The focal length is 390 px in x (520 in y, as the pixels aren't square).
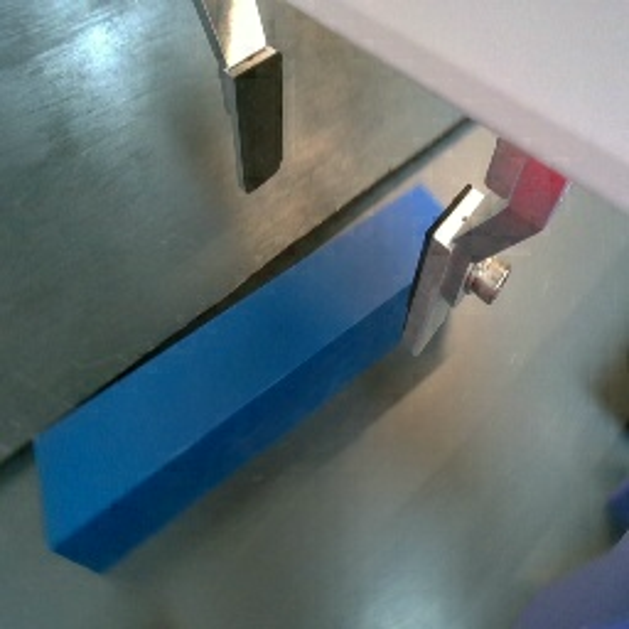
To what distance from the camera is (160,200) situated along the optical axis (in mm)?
202

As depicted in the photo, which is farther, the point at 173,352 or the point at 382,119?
the point at 382,119

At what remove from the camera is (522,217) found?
9.6 cm

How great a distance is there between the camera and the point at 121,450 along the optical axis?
14.8 centimetres

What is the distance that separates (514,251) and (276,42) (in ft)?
0.552

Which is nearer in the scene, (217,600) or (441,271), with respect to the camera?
(441,271)

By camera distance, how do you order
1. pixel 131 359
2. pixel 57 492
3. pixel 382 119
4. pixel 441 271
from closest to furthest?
pixel 441 271, pixel 57 492, pixel 131 359, pixel 382 119

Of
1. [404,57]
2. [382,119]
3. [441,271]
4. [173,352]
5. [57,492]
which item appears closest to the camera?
[404,57]

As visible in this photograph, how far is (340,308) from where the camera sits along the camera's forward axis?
172mm

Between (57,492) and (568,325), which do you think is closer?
(57,492)

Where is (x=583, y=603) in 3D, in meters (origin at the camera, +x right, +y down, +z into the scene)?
(0.072, 0.056, 0.100)

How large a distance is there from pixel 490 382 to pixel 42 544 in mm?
217

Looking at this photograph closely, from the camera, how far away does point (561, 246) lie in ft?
0.751

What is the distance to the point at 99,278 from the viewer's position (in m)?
0.192

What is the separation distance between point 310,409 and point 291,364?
3.5 cm

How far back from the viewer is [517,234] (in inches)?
3.91

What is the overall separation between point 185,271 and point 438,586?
16.4 cm

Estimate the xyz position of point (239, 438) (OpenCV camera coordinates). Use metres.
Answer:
(-0.029, 0.039, 0.165)

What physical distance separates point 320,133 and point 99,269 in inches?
5.38

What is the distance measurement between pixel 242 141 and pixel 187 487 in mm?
113

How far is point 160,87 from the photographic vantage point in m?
0.200

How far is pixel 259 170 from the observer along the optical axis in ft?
0.581

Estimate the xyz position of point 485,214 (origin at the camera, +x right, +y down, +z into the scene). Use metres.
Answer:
(0.050, -0.021, 0.106)
